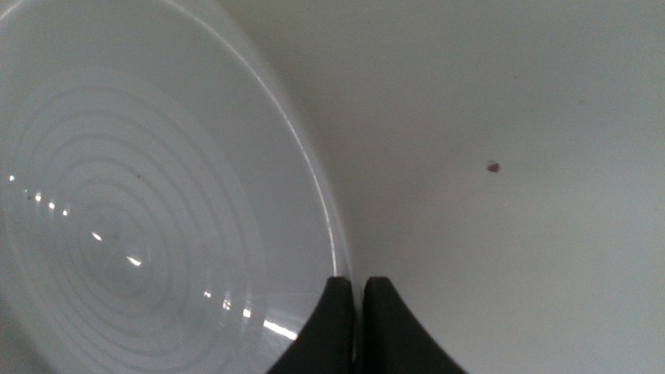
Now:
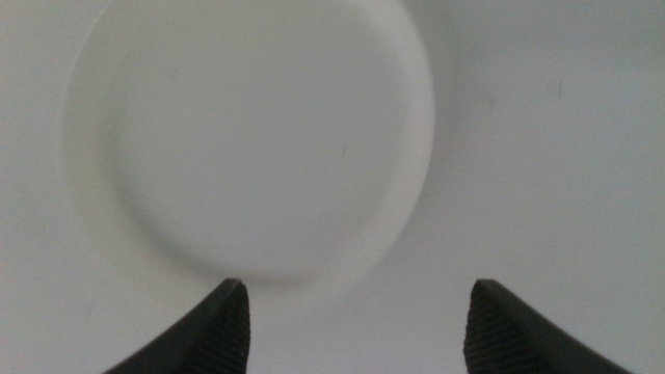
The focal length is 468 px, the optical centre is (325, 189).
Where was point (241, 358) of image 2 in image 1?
on the gripper
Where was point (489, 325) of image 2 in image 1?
on the gripper
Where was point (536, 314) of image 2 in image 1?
on the gripper
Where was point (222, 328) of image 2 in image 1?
on the gripper
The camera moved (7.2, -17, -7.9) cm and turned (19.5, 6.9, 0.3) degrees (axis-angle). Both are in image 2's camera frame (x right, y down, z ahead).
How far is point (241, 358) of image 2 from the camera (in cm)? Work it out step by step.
Match in image 1: it moves with the camera, so can't triangulate
Estimated depth ≈ 11.2 cm
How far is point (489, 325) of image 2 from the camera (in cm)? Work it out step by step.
Match in image 1: it moves with the camera, so can't triangulate
Estimated depth ≈ 10.1 cm
